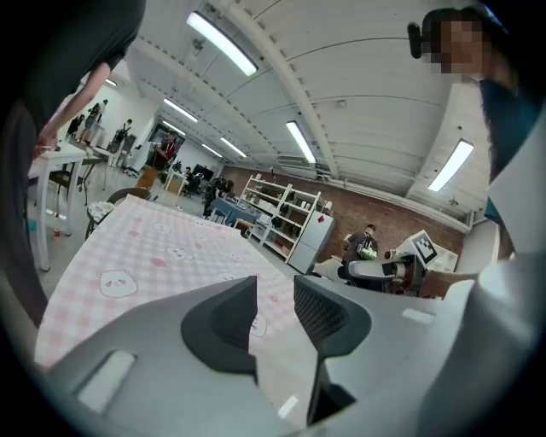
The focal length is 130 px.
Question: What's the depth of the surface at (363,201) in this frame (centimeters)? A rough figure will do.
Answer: 300

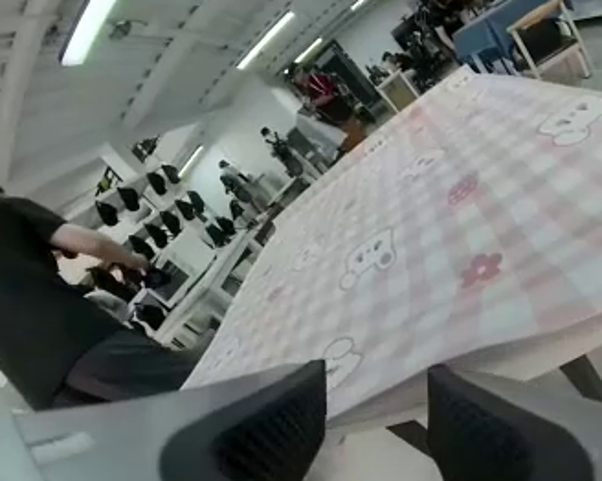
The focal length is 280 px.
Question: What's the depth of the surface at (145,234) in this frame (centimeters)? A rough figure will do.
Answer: 257

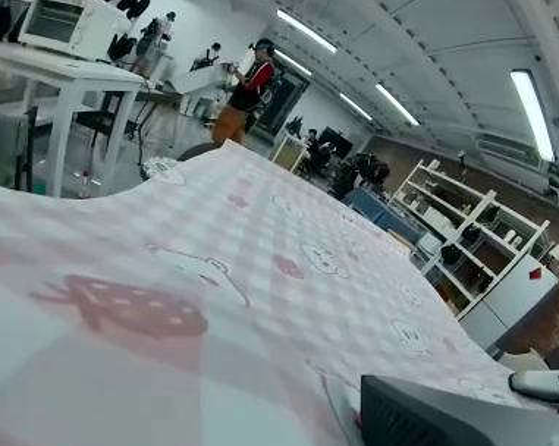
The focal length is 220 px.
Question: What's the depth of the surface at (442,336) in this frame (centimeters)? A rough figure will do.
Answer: 28

